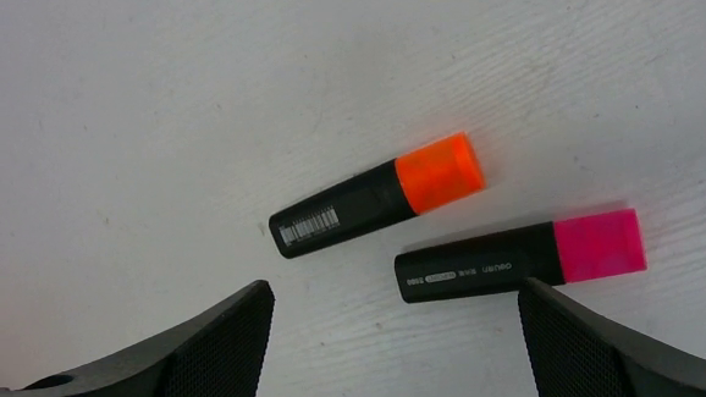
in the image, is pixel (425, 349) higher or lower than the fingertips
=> In the image, pixel (425, 349) appears lower than the fingertips.
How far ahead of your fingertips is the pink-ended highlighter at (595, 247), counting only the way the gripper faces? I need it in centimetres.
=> 3.4 centimetres in the pointing direction.
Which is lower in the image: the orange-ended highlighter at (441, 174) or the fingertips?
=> In the image, the fingertips appear lower than the orange-ended highlighter at (441, 174).
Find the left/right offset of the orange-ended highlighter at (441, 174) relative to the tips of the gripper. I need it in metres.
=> Should be 0.018 metres to the right.
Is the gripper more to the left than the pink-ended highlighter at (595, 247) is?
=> Yes.
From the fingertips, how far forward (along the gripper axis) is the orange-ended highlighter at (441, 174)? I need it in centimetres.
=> 6.4 centimetres along the approach axis.
